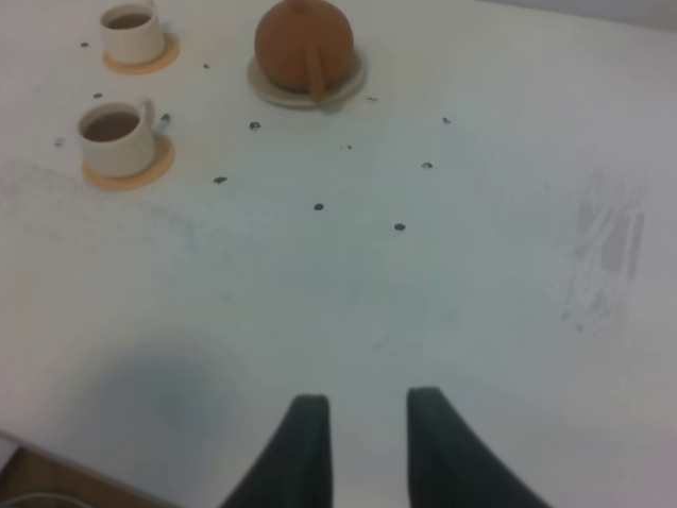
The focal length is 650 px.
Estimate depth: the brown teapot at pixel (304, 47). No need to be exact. about 54 cm
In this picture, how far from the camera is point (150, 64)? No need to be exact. about 61 cm
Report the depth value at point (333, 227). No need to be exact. about 48 cm
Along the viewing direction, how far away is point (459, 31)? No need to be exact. about 63 cm
